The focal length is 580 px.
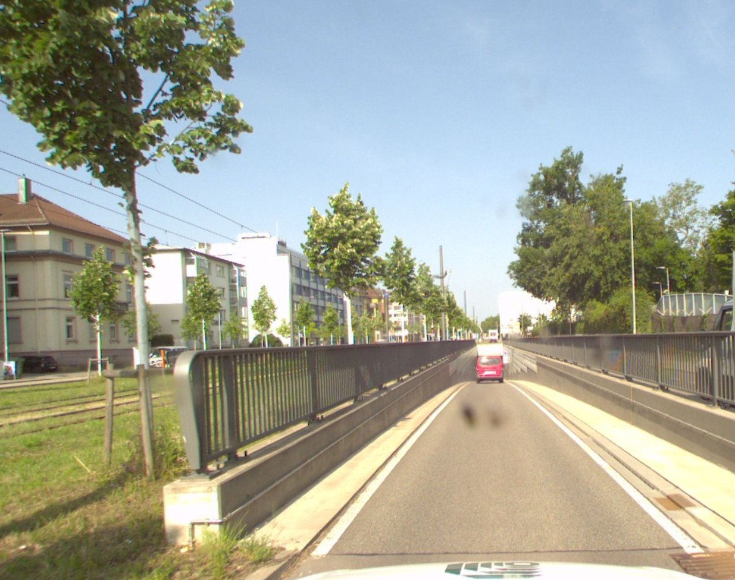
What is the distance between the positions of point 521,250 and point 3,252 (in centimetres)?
5137

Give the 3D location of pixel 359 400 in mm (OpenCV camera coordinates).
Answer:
(-68, 1895, 10068)

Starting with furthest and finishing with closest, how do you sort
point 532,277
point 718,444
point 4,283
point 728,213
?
1. point 532,277
2. point 4,283
3. point 728,213
4. point 718,444

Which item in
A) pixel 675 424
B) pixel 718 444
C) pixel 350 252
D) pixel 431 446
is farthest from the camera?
pixel 350 252

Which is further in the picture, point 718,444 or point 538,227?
point 538,227

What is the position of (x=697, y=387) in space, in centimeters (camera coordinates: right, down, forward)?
(475, 136, 746)

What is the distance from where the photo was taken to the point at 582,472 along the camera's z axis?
6495mm

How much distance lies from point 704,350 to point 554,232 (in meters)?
55.6

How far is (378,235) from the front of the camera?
16.9 metres

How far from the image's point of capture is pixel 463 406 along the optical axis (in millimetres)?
15973

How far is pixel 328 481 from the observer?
6.73m

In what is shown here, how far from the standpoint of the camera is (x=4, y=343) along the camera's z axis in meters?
45.2

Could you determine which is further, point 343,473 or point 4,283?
point 4,283

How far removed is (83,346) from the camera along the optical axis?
5855 cm

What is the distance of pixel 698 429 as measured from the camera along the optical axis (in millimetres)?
6818

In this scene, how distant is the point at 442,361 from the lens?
27618 mm

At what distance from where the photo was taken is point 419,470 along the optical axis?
7.19m

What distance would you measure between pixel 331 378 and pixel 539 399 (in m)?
11.1

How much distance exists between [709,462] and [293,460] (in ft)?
16.1

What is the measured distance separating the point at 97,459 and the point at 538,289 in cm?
6838

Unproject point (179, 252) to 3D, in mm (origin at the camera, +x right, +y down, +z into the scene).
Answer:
(-21424, -4076, 76040)

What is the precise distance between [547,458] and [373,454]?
2.54 metres

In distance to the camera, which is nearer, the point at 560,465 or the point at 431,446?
the point at 560,465
